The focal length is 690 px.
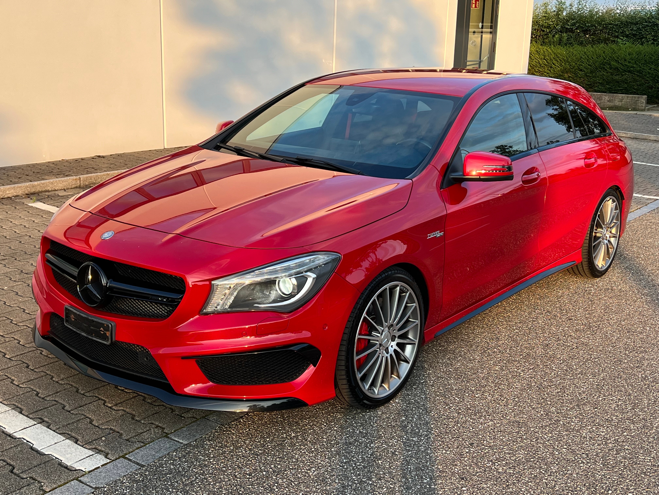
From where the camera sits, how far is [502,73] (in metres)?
5.39

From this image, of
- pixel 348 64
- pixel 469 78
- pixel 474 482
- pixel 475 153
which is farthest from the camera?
pixel 348 64

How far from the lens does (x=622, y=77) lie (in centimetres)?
2531

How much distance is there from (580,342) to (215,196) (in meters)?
2.76

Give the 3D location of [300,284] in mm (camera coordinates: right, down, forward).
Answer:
(-136, 171, 3230)

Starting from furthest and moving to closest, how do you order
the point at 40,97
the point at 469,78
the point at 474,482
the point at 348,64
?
the point at 348,64
the point at 40,97
the point at 469,78
the point at 474,482

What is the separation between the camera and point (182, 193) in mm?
3846

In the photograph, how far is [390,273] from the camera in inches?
143

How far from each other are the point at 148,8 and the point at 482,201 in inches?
310

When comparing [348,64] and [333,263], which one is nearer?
[333,263]

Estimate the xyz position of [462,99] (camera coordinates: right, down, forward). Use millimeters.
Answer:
(864, -960, 4484)

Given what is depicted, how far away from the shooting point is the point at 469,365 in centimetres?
439

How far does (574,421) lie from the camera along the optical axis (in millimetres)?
3766

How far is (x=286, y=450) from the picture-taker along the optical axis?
338 cm

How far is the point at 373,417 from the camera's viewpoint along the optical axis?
12.2ft

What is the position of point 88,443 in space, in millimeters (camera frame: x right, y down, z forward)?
(-1165, 945, 3336)

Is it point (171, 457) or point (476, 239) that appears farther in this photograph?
point (476, 239)

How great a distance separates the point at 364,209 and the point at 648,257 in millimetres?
4358

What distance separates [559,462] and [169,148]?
894 cm

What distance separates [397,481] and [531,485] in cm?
62

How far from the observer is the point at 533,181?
4.77 meters

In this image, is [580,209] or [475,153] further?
[580,209]

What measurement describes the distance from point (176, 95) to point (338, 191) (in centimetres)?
800
